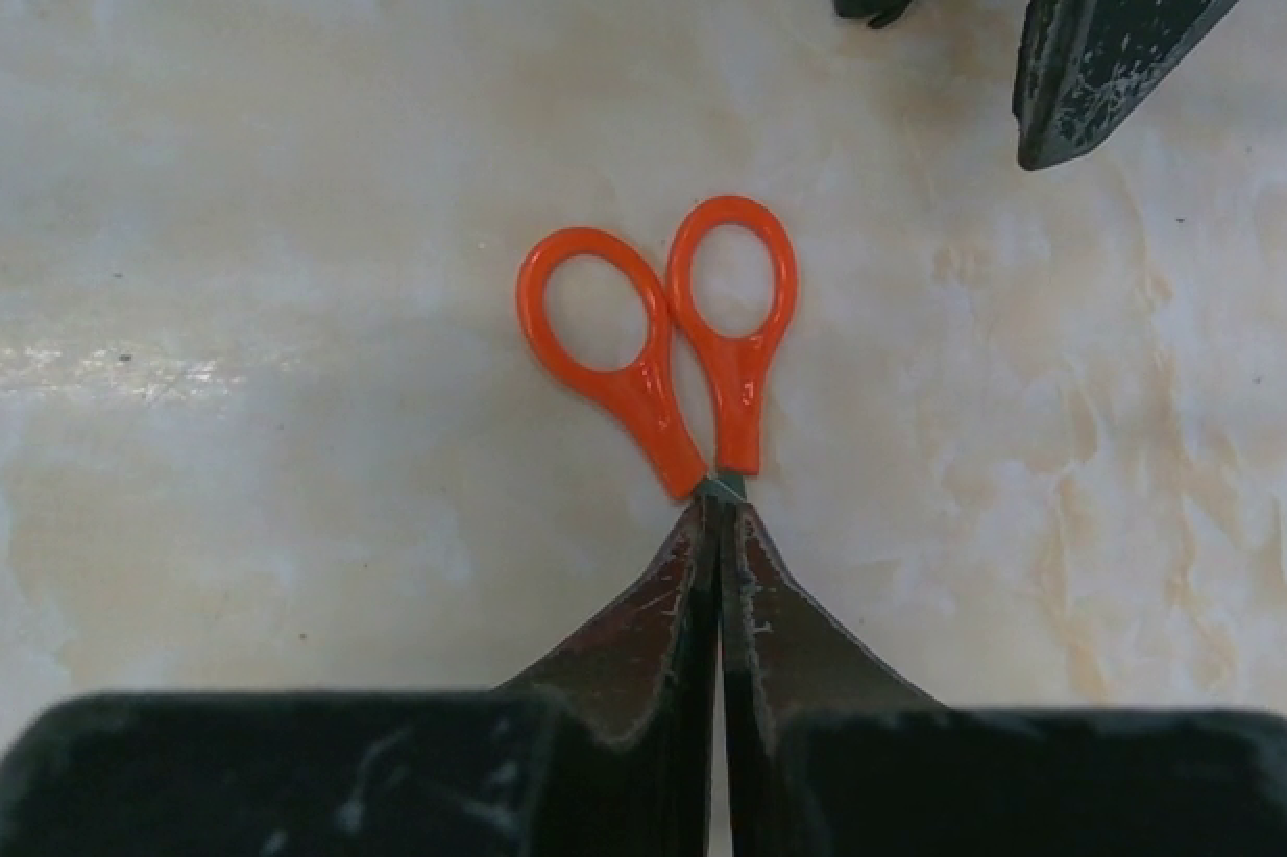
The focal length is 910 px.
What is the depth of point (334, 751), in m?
0.033
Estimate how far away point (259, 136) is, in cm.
12.9
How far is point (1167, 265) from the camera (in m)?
0.190
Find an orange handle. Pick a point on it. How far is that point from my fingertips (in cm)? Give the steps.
Where the fingertips would meet: at (719, 527), depth ≈ 14.9 cm
Orange handle: at (733, 355), depth ≈ 15.4 cm
Forward = object depth − fingertip depth = 15.4 − 14.9 = 0.5 cm
Right of the fingertips ≈ 0.2 cm
Down from the fingertips ≈ -2.8 cm
Straight-line distance = √(forward² + right² + down²) = √(0.5² + 0.2² + (-2.8)²) = 2.9 cm
